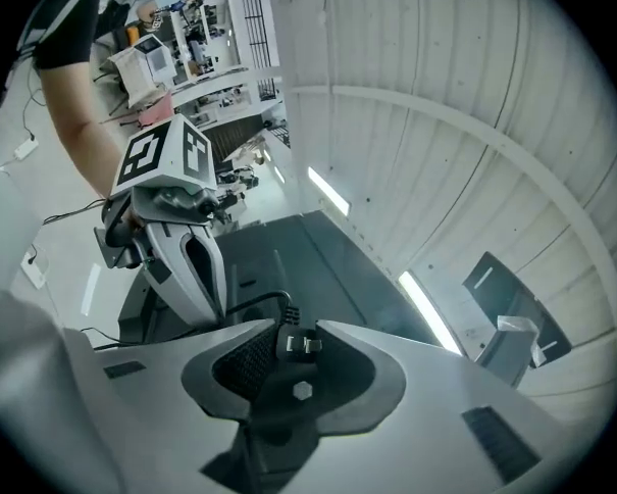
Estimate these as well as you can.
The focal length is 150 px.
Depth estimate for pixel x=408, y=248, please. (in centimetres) About 171.2 centimetres from the camera.
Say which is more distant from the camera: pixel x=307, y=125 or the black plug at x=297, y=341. Farther: pixel x=307, y=125
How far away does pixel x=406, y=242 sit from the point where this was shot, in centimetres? Its depth is about 172.1 centimetres.
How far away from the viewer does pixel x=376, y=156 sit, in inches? Roughly 63.5 inches from the viewpoint.
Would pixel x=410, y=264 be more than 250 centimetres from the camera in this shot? nope
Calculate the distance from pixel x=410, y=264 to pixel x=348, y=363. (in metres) About 2.109 metres.
